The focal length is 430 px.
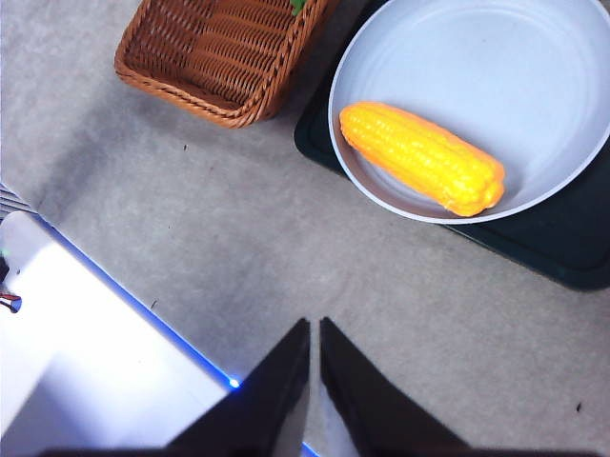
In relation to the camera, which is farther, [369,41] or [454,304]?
[369,41]

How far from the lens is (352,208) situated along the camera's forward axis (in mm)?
353

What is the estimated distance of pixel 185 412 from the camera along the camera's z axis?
36.7 centimetres

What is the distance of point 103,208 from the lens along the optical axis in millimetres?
468

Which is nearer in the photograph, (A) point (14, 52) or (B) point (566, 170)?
(B) point (566, 170)

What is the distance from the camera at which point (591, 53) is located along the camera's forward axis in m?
0.293

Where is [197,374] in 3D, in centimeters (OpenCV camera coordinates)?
(-9.9, 12.7, 37.1)

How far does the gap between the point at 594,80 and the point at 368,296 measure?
0.216 meters

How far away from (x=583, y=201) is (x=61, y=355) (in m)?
0.484

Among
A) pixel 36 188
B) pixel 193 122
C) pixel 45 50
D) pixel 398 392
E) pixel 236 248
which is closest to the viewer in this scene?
pixel 398 392

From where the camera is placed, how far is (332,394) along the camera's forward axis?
91 millimetres

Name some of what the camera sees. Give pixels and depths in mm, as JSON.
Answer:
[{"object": "cob", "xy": [419, 157], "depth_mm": 291}, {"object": "plate", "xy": [534, 57], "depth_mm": 317}, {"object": "basket", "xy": [224, 52], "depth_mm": 441}, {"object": "table", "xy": [192, 219], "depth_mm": 415}]

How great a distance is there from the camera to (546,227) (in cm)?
28.8

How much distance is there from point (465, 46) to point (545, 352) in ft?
0.770

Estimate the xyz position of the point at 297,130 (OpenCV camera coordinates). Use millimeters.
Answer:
(-13, -87, 385)

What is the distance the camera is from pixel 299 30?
344mm

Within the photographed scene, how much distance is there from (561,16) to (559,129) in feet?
0.275

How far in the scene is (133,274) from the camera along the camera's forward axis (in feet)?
1.404
